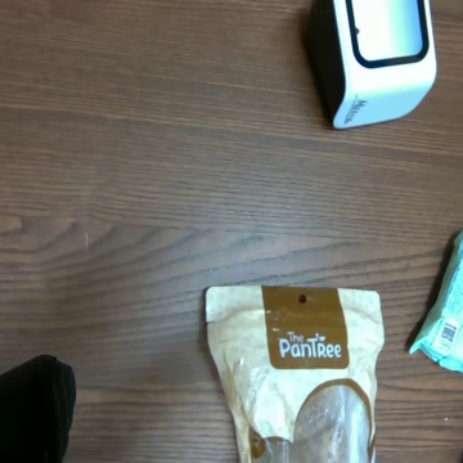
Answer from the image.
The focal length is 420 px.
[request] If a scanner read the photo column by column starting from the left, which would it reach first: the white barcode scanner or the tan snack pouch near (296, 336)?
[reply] The tan snack pouch.
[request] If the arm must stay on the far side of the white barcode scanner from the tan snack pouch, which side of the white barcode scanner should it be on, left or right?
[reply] Right.
